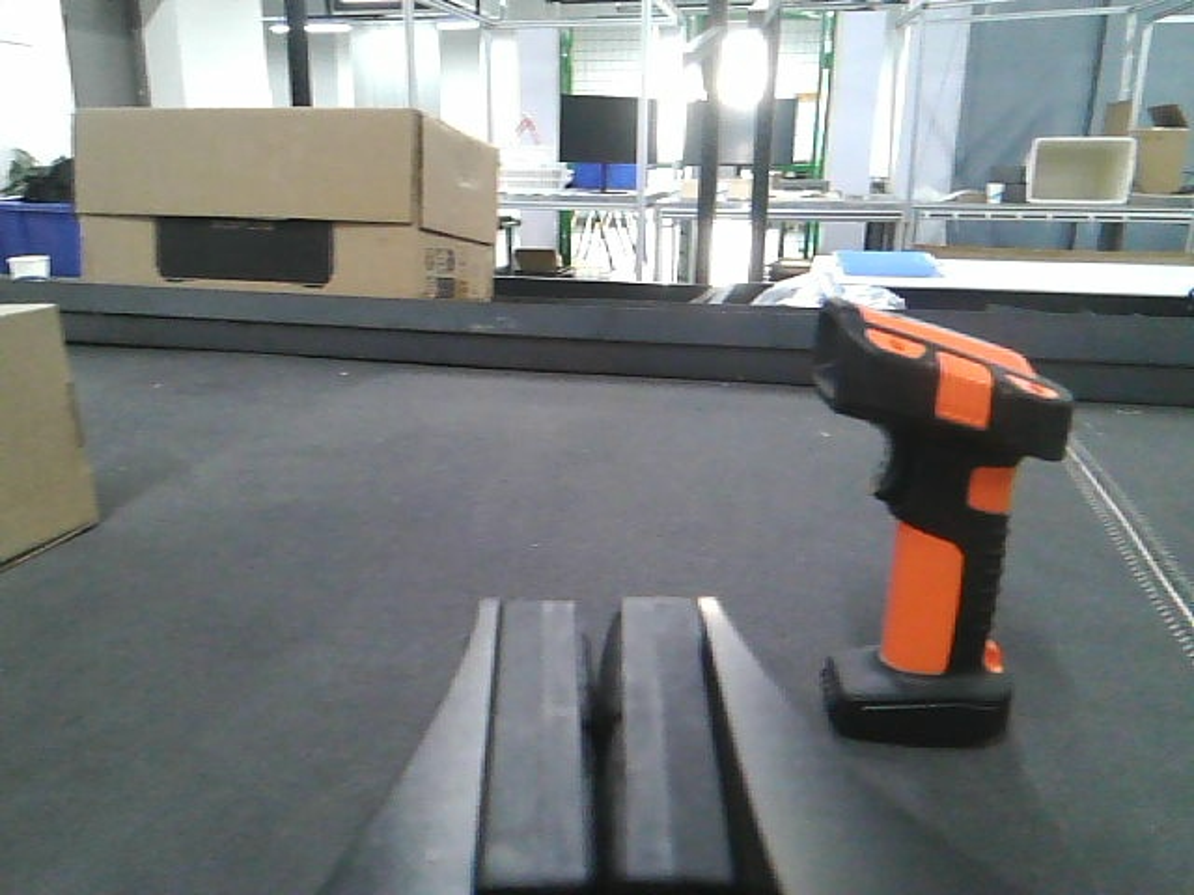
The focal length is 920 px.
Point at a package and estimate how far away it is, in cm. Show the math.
Location: (47, 493)
Edge pixels: (49, 306), (49, 543)
Span in pixels = 543 − 306 = 237 px
True span ≈ 15.4 cm
Distance = focal length × true span / span in pixels = 920 × 15.4 / 237 = 59.8 cm
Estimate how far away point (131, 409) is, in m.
0.919
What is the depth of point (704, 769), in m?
0.088
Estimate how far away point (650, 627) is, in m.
0.109
